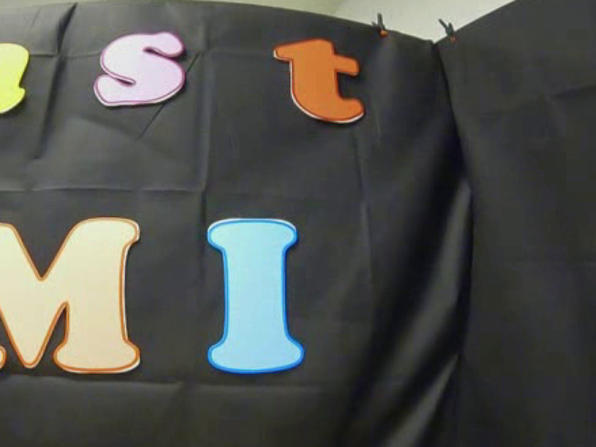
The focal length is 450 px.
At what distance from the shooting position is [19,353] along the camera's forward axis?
0.61 m

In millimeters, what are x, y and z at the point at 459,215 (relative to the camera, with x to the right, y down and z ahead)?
(363, -39, 937)

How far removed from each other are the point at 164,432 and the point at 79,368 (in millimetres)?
202

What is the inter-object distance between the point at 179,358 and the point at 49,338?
0.791ft

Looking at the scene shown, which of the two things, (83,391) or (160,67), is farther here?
(160,67)

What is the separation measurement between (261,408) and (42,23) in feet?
3.72

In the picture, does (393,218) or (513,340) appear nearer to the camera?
(513,340)

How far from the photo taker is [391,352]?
81.0 centimetres

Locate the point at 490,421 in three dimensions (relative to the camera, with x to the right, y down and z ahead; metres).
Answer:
(0.411, 0.404, 0.728)

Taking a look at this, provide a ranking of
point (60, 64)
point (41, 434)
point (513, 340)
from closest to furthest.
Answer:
point (41, 434)
point (513, 340)
point (60, 64)

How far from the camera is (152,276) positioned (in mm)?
738

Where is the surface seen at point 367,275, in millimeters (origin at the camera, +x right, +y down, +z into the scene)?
(133, 106, 822)

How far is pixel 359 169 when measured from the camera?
2.980 feet

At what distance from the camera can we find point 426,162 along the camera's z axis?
3.111ft

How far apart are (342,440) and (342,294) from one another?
1.047ft

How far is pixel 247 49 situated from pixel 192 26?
0.15 metres

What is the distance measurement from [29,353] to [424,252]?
802mm

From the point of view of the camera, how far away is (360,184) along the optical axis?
89.5 cm

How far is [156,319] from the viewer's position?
0.71 metres

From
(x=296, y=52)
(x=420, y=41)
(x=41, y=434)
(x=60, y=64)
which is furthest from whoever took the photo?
(x=420, y=41)

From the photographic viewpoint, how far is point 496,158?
35.31 inches

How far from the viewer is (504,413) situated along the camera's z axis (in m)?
0.71

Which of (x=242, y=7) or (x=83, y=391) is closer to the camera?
(x=83, y=391)
